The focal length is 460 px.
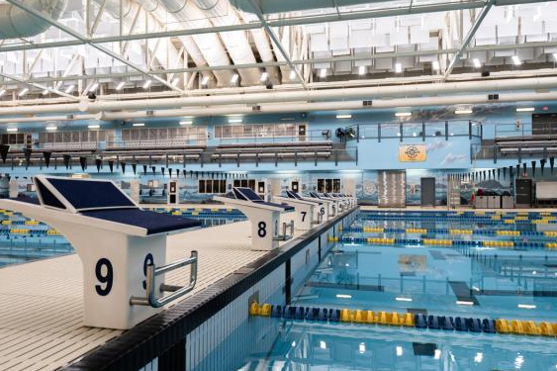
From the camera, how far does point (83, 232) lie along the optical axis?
7.79 feet

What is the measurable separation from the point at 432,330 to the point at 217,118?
78.8ft

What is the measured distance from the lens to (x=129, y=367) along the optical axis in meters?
2.10

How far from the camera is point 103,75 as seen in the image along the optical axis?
50.6ft

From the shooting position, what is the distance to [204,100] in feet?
64.1

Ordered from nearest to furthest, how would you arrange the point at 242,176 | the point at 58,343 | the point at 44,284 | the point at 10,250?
the point at 58,343, the point at 44,284, the point at 10,250, the point at 242,176

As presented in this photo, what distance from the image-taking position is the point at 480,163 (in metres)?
22.1

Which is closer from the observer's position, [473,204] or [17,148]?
[473,204]

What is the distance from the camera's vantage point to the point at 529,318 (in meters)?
4.62

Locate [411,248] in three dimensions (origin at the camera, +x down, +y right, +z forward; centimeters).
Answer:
(136, 284, 985)

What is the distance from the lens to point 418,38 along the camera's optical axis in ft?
50.5

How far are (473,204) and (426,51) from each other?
45.4 feet

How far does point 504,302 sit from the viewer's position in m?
5.24

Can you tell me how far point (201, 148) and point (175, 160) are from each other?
5.70ft

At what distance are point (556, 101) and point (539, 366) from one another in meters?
23.0

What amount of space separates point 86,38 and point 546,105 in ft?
70.3

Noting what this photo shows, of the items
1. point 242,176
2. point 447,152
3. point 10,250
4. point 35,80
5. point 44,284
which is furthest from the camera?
point 242,176

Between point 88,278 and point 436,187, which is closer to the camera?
point 88,278

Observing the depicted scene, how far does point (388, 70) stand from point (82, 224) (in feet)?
76.6

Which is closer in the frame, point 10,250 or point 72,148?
point 10,250

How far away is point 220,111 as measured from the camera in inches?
910

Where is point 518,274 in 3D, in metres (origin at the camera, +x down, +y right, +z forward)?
(1.36, 3.66, 6.99)

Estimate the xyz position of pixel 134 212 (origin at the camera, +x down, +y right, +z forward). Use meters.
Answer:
(0.16, -0.86, 2.75)
